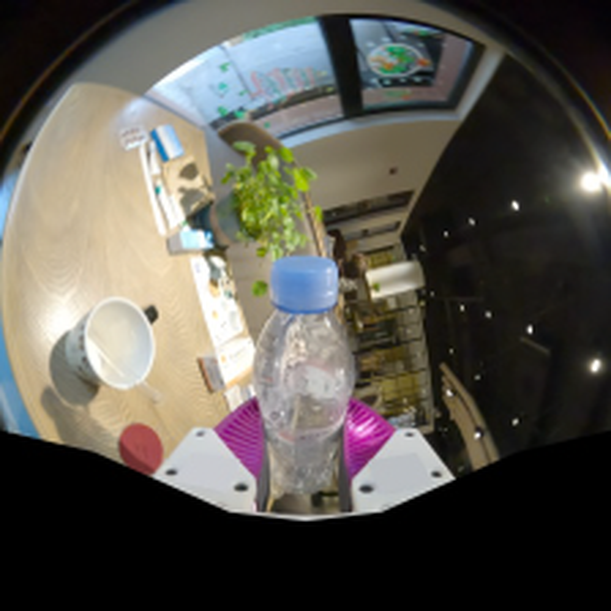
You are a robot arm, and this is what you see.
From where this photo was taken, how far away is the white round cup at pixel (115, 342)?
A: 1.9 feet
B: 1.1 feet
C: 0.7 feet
C
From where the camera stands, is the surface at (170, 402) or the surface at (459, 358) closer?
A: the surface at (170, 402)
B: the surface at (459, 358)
A
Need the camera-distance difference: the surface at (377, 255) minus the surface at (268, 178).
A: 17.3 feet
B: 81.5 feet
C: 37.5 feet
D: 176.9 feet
A
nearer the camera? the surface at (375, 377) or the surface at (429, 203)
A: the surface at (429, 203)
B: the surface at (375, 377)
A
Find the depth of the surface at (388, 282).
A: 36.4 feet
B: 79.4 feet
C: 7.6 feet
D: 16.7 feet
D
